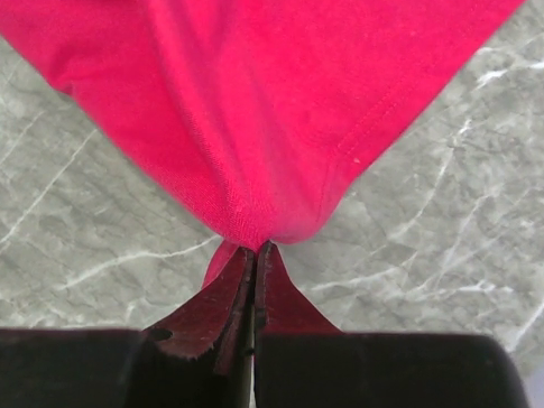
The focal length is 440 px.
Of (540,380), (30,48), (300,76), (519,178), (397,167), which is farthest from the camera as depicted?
(540,380)

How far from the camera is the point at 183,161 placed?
0.202m

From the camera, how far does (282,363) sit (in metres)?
0.032

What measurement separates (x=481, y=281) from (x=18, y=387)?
29.5cm

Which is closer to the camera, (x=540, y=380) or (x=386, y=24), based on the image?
(x=386, y=24)

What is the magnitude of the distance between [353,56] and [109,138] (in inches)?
5.12

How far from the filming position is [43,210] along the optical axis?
20.7 centimetres

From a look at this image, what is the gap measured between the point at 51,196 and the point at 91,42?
0.074 m

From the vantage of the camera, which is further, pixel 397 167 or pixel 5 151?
pixel 397 167

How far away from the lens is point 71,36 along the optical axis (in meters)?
0.189

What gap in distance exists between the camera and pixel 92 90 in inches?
7.68

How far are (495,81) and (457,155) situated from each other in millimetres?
49

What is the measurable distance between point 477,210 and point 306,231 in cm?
11.8

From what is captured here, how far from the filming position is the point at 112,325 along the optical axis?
8.86 inches

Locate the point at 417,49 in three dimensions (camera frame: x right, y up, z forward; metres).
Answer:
(0.079, 0.084, 0.237)

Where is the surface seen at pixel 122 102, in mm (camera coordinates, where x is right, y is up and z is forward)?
(-67, 46, 198)

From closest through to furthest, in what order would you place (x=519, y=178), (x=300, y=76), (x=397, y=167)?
(x=300, y=76), (x=397, y=167), (x=519, y=178)

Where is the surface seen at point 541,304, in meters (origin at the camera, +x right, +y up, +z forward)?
(0.184, -0.068, 0.298)

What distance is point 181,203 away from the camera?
20.8 centimetres

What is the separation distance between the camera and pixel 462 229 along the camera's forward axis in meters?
0.270

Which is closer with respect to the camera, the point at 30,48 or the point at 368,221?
the point at 30,48

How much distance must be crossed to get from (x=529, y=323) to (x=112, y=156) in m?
0.287

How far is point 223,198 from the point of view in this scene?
0.642 feet
